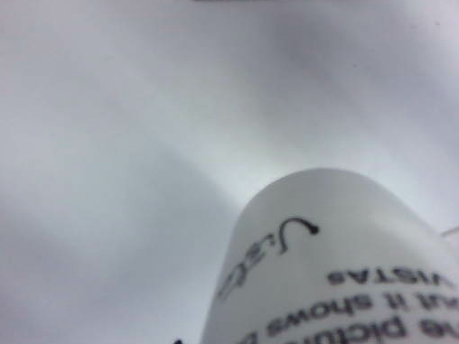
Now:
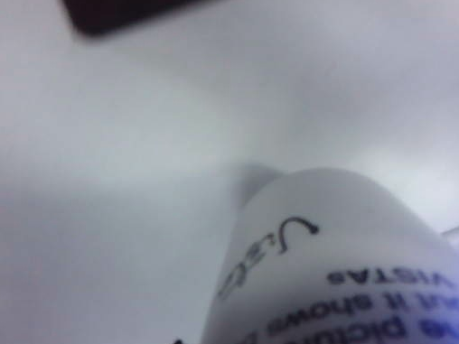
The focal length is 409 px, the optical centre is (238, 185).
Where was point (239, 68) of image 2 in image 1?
[288, 53]
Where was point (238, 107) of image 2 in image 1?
[280, 79]
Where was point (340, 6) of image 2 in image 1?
[363, 33]
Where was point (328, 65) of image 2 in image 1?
[348, 69]
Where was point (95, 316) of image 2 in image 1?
[137, 201]
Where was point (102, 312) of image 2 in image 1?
[143, 200]
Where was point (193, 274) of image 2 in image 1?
[219, 189]
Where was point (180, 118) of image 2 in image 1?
[238, 74]
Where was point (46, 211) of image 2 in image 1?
[123, 112]
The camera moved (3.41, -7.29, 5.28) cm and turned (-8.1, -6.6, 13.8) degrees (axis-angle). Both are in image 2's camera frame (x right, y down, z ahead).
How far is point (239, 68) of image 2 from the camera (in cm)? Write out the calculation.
In image 1: (288, 53)
Lens distortion: small
Corrected for the turn = (288, 53) rotated by (8.1, 6.6, -13.8) degrees = (298, -32)
Shift in y = -32 - 68 = -100 px
Pixels from centre = -32 - 185 = -217 px
Depth = (focal length × move down - pixels from centre × move ahead) / shift = (409 × (-7.29) - (-217) × 5.28) / (-100) = (-2981.61 - (-1145.76)) / (-100) = -1835.85 / (-100) = 18.4 cm
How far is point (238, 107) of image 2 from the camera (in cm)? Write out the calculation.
In image 1: (280, 79)
Lens distortion: small
Corrected for the turn = (280, 79) rotated by (8.1, 6.6, -13.8) degrees = (296, -1)
Shift in y = -1 - 107 = -108 px
Pixels from centre = -1 - 185 = -186 px
Depth = (focal length × move down - pixels from centre × move ahead) / shift = (409 × (-7.29) - (-186) × 5.28) / (-108) = (-2981.61 - (-982.08)) / (-108) = -1999.53 / (-108) = 18.5 cm
